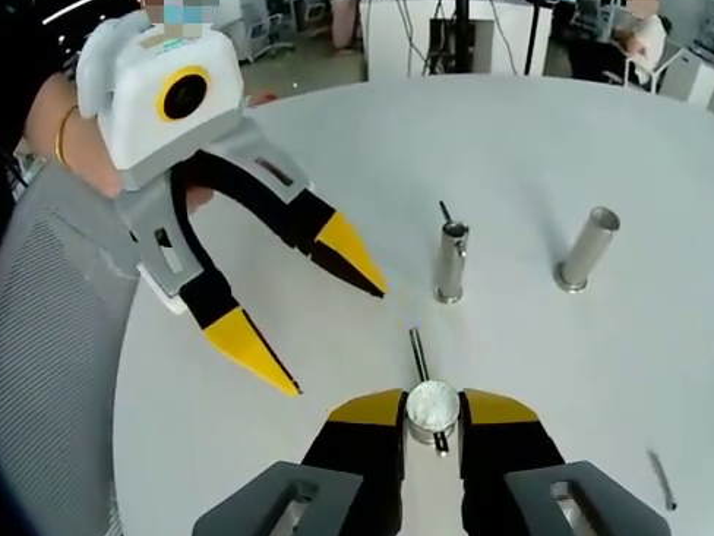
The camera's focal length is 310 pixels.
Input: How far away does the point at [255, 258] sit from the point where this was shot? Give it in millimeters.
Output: 242 mm.
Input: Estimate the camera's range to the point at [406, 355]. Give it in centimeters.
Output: 17.7 cm.
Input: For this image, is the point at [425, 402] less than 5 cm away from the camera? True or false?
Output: False.
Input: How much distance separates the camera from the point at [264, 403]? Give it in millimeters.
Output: 174 mm.
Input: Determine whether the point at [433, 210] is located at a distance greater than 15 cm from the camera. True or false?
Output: True.
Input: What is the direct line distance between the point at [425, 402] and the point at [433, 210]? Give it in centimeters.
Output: 16.6 cm.
